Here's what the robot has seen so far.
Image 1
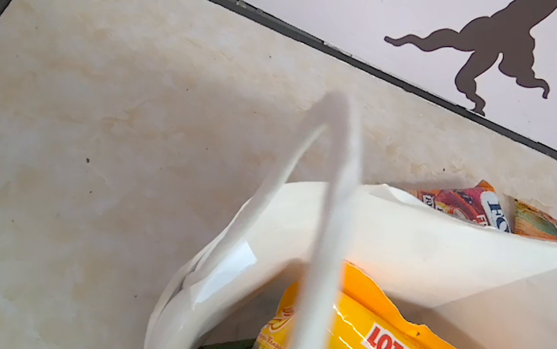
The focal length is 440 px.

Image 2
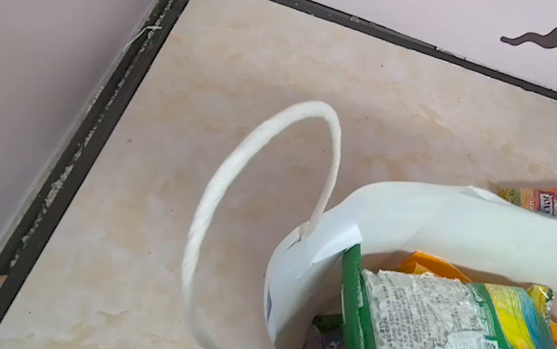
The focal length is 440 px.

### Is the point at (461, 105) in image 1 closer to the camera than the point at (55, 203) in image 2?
no

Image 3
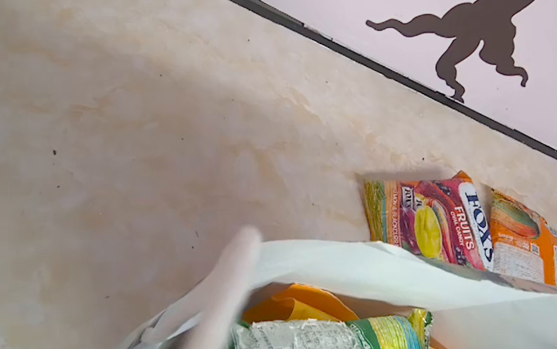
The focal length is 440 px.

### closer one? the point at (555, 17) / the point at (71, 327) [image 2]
the point at (71, 327)

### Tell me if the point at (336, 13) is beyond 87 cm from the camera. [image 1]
no

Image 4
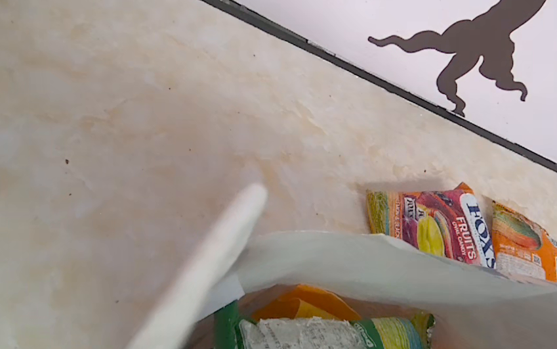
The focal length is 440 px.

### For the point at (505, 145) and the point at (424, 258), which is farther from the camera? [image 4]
the point at (505, 145)

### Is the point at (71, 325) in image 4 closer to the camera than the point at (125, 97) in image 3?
yes

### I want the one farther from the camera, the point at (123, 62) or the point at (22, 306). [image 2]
the point at (123, 62)

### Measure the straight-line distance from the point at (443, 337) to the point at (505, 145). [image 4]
around 51.0 cm

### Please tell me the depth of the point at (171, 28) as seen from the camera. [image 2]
around 56.9 cm

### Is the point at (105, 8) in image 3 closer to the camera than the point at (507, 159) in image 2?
yes

